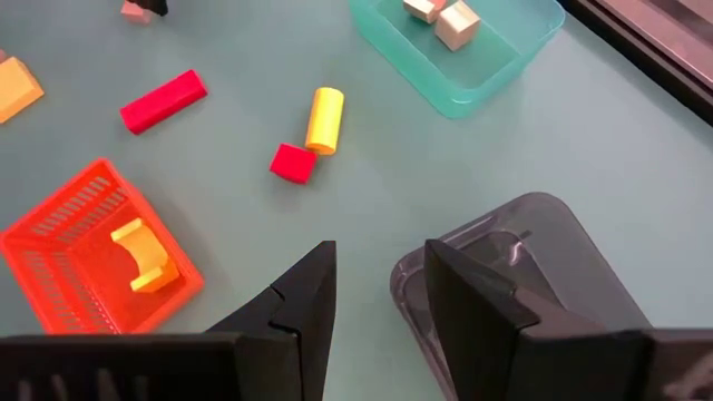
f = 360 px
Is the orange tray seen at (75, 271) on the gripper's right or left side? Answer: left
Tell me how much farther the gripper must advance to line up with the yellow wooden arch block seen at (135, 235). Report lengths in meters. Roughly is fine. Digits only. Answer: 0.20
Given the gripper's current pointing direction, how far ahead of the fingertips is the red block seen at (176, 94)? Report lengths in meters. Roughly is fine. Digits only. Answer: 0.31
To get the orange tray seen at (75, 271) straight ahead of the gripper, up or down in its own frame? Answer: down
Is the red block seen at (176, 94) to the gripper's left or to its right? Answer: left
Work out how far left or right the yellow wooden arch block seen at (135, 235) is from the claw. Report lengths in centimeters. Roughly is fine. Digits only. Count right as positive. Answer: -21
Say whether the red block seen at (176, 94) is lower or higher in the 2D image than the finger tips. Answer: Higher.
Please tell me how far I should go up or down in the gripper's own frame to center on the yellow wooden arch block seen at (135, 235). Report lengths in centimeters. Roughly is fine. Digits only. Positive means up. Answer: -9
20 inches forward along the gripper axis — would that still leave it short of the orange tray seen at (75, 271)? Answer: Nope.
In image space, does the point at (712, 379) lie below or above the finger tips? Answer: Below.
